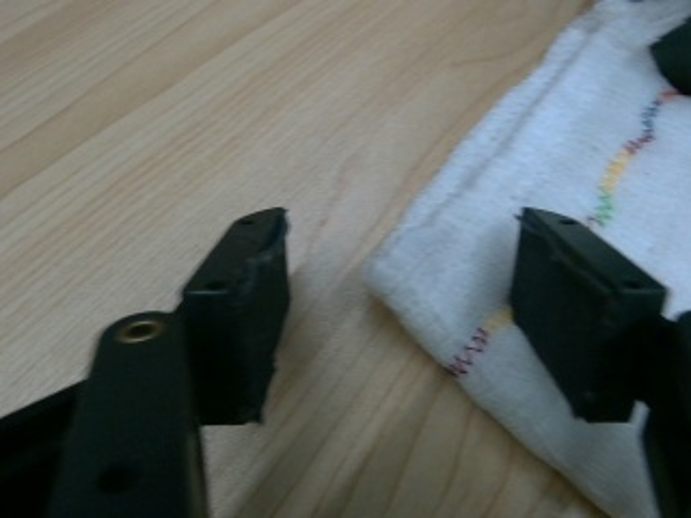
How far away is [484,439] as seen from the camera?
9.5 centimetres

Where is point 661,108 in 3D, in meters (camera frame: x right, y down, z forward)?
(0.086, -0.041, 0.122)

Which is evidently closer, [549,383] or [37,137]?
[549,383]

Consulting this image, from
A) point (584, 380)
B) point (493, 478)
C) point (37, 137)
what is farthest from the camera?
point (37, 137)

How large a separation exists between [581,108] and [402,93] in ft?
0.16

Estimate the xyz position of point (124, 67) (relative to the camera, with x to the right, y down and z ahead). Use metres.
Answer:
(-0.063, -0.055, 0.138)

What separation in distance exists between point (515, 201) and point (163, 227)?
8.2 cm

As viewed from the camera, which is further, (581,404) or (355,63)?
(355,63)

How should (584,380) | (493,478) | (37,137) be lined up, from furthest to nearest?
(37,137) → (493,478) → (584,380)

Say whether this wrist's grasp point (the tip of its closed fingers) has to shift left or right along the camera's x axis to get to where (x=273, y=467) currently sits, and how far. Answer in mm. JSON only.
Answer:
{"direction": "left", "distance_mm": 30}

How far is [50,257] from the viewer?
0.369ft

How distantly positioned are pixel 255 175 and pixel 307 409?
0.06 metres

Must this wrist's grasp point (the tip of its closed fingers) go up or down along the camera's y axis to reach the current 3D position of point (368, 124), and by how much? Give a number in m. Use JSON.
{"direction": "up", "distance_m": 0.039}

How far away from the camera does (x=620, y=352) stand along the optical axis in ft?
0.21

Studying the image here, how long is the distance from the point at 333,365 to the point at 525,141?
66 millimetres

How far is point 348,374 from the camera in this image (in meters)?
0.10

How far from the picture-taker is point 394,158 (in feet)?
0.41

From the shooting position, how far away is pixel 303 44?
0.468ft

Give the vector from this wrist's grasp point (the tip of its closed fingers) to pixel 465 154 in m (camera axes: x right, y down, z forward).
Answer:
(0.015, -0.029, 0.008)

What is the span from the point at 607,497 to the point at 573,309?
35 mm

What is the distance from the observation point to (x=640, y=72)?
12.8cm

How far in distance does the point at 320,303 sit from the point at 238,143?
0.05 m

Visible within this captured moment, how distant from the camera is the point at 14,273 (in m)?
0.11

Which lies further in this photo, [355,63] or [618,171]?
[355,63]

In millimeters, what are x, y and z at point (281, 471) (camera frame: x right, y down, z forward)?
(-12, 42, 93)

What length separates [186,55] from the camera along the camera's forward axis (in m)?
0.14

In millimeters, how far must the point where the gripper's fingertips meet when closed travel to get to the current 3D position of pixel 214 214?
50
